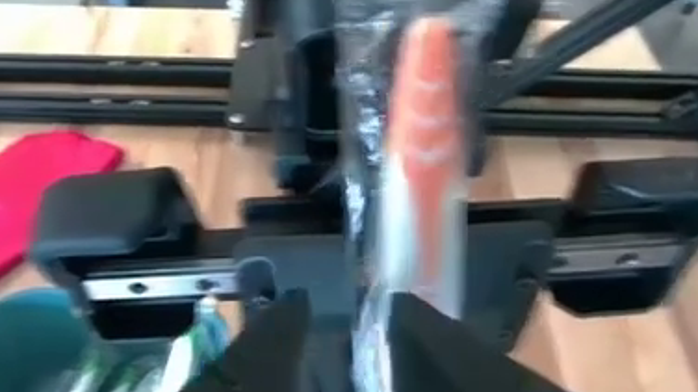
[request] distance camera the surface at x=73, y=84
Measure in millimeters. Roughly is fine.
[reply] 545
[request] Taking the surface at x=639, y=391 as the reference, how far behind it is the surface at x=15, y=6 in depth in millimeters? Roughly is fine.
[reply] 214
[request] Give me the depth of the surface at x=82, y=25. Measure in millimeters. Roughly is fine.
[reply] 606
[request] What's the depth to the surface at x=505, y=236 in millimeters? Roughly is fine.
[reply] 153
